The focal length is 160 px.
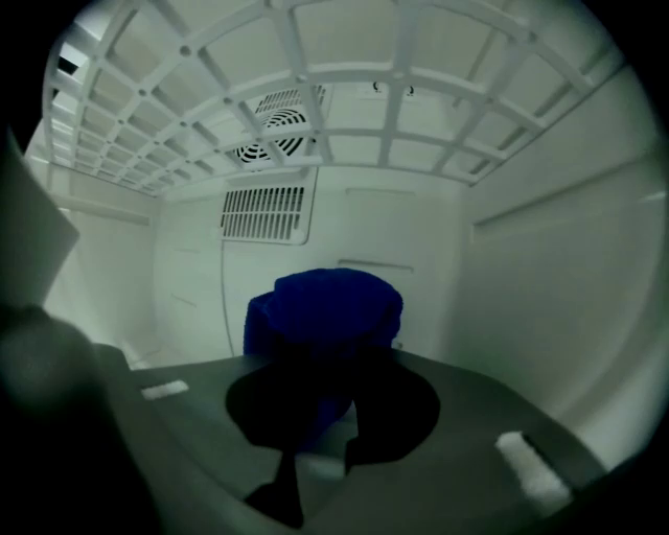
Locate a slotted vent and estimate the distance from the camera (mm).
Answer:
(266, 212), 130 mm

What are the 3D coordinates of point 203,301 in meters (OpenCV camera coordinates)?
(-0.141, 0.040, 0.135)

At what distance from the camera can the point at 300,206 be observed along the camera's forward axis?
126 millimetres

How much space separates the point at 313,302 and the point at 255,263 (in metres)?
0.077

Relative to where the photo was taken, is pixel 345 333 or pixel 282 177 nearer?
pixel 345 333

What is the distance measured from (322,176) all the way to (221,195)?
11.1 centimetres

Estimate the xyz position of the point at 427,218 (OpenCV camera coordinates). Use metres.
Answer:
(0.069, -0.035, 0.110)

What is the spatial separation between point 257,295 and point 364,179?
0.434ft

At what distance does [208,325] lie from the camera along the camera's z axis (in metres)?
0.134

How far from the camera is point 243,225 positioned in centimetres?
13.3

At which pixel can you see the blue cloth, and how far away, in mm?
(324, 310), 83 mm

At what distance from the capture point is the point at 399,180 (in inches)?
4.40

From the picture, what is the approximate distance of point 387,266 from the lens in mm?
114

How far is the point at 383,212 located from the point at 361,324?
8.3 cm

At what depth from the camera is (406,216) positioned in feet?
0.369

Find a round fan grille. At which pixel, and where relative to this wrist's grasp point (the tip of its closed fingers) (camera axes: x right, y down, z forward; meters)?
(275, 121), offset (-0.053, -0.192, 0.011)

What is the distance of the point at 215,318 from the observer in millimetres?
133

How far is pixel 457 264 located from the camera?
9.9 cm

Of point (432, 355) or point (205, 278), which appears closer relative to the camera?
point (432, 355)

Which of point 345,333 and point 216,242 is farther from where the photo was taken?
point 216,242
